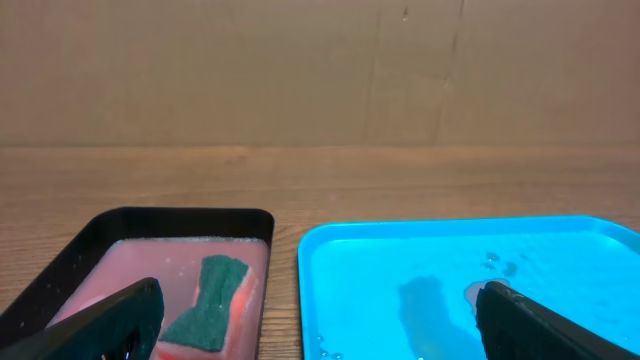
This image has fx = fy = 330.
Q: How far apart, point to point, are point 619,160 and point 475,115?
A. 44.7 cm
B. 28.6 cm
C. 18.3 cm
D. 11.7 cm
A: B. 28.6 cm
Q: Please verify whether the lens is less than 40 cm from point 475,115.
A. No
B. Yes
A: A. No
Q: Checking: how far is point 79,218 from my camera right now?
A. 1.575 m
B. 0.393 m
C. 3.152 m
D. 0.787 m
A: B. 0.393 m
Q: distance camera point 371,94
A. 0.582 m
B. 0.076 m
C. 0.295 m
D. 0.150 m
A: A. 0.582 m
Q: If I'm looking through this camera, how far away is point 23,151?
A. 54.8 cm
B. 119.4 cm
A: A. 54.8 cm
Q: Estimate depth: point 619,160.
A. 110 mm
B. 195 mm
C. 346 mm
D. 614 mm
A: D. 614 mm
